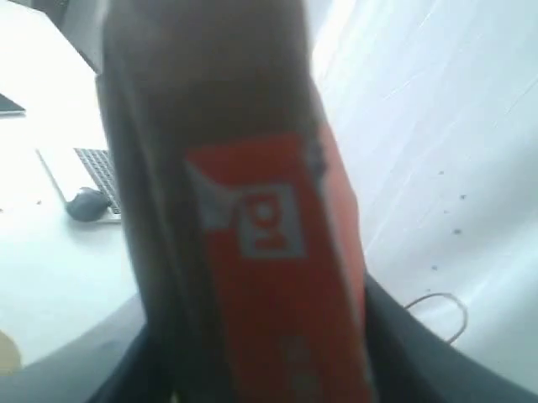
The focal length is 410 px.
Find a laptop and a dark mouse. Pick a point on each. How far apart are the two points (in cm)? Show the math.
Laptop: at (73, 168), depth: about 101.1 cm
Dark mouse: at (88, 206), depth: about 88.0 cm
Gap in the image plane: about 12.5 cm
Depth gap = 101.1 - 88.0 = 13.1 cm
Total distance = sqrt(gap in the image plane^2 + depth gap^2) = sqrt(12.5^2 + 13.1^2) = 18.1 cm
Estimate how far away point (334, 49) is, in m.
0.874
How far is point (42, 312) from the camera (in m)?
0.616
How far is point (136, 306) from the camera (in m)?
0.086
